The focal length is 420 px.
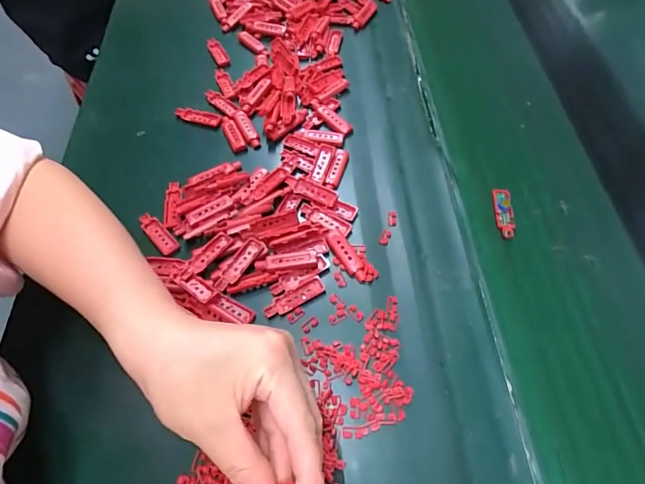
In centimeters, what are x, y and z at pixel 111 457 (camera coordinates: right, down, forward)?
(-15.4, 15.8, 31.0)

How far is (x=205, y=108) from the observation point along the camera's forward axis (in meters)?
0.496

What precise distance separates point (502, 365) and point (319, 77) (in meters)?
0.377

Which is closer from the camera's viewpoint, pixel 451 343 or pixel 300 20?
pixel 451 343

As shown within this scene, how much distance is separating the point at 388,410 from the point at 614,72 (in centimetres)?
74.3

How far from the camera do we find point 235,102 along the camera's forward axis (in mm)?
492

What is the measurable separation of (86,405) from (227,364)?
0.575 ft

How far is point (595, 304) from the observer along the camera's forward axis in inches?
14.22

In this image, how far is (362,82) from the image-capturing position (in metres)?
0.512

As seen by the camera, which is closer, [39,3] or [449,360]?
[449,360]

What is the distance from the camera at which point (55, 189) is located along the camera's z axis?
307mm

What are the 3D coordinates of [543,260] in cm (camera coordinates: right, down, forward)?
(20.8, 1.7, 38.0)

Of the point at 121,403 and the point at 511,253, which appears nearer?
the point at 121,403

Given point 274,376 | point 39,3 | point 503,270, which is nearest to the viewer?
point 274,376

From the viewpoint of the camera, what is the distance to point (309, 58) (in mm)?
531

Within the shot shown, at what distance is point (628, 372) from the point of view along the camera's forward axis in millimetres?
344

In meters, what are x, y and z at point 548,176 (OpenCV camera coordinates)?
(0.235, -0.067, 0.422)

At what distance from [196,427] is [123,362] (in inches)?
2.21

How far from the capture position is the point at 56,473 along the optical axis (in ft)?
0.996

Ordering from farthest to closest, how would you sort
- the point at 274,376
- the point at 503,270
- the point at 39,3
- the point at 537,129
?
the point at 39,3 > the point at 537,129 > the point at 503,270 > the point at 274,376

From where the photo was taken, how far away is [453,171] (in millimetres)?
436

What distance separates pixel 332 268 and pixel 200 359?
0.572 feet

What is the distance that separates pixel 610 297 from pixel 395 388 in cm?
21.6
